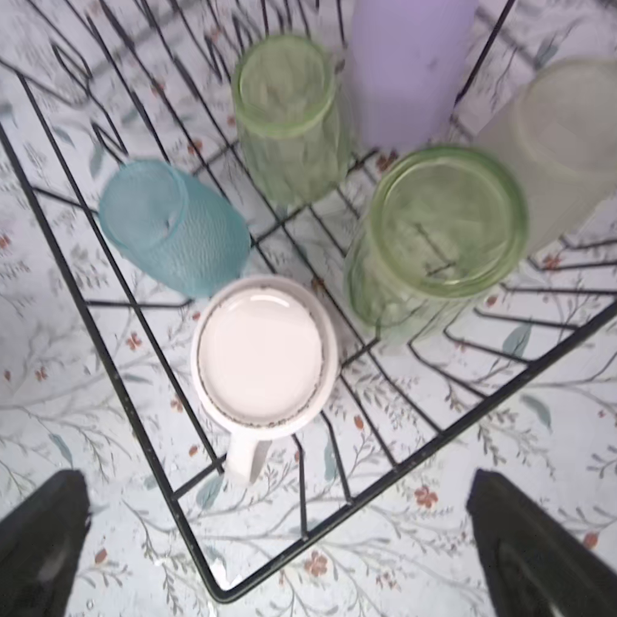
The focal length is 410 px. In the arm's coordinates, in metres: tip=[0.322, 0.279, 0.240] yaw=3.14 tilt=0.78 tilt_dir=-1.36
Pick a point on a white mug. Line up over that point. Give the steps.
White mug: at (266, 362)
Going straight down, the gripper lands at: (338, 423)
Offset right in the picture ≈ -0.029 m
Offset up in the picture ≈ 0.036 m
Picture right, in the arm's axes = (cos(yaw), sin(yaw)) = (cos(3.14), sin(3.14)) = (-1.000, 0.002)
Picture up, in the arm's axes = (-sin(yaw), cos(yaw)) = (-0.002, -1.000)
Move = offset right × picture right + offset up × picture up = -0.029 × (-1.000, 0.002) + 0.036 × (-0.002, -1.000) = (0.029, -0.036) m
Target = tip + move = (0.322, 0.279) + (0.029, -0.036) = (0.351, 0.243) m
Length of the move = √(0.029² + (-0.036)²) = 0.046 m
Lined up before moving (within 0.02 m)? 0.046 ≥ 0.02, so no
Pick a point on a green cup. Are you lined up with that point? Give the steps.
Green cup: at (440, 241)
Going straight down, the gripper lands at: (338, 423)
Offset right in the picture ≈ 0.053 m
Offset up in the picture ≈ 0.074 m
Picture right, in the arm's axes = (cos(yaw), sin(yaw)) = (cos(3.14), sin(3.14)) = (-1.000, 0.002)
Picture up, in the arm's axes = (-sin(yaw), cos(yaw)) = (-0.002, -1.000)
Move = offset right × picture right + offset up × picture up = 0.053 × (-1.000, 0.002) + 0.074 × (-0.002, -1.000) = (-0.053, -0.074) m
Target = tip + move = (0.322, 0.279) + (-0.053, -0.074) = (0.269, 0.205) m
Length of the move = √((-0.053)² + (-0.074)²) = 0.091 m
Lined up (within 0.02 m)? 0.091 ≥ 0.02, so no
